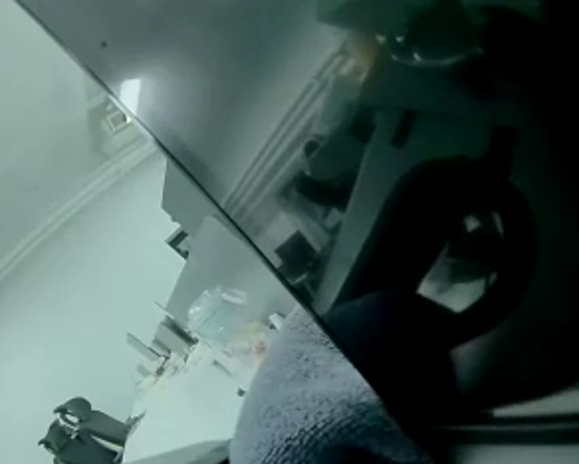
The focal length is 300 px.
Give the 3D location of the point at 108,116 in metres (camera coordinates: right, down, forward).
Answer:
(-2.158, -1.501, 3.290)

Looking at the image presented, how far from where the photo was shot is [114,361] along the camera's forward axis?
9.340ft

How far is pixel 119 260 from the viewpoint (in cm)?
336.6

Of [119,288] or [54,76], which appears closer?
[54,76]

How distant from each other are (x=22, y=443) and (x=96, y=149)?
12.816 feet

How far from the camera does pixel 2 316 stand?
243.0cm

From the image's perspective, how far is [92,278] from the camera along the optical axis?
311.5 centimetres

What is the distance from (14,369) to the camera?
89.31 inches

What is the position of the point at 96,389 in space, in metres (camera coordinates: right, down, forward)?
(-2.149, 1.682, 2.615)

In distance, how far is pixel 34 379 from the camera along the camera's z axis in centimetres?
233.8

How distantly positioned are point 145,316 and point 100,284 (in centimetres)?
67.8

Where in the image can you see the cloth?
[306,429]

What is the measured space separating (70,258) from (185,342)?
2.655 meters

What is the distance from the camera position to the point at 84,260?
124.04 inches

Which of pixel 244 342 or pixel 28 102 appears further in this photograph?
pixel 28 102

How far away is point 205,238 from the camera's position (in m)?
0.488

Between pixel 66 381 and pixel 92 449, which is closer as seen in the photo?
pixel 92 449

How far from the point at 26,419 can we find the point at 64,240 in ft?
7.037
